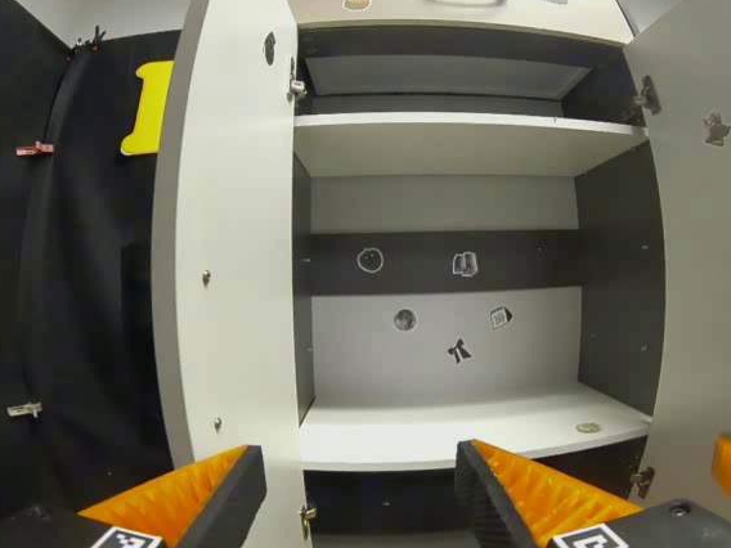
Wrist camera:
Judging from the image, how far is the surface at 407,236 from the surface at 619,149, in cm? Round it.
=> about 40 centimeters
Judging from the image, how far is the surface at 525,308 from the surface at 629,99, in cm? Round it.
=> about 45 centimeters
Judging from the image, how far is the surface at 75,63 from the surface at 454,332, in cm? Round it.
=> about 126 centimeters
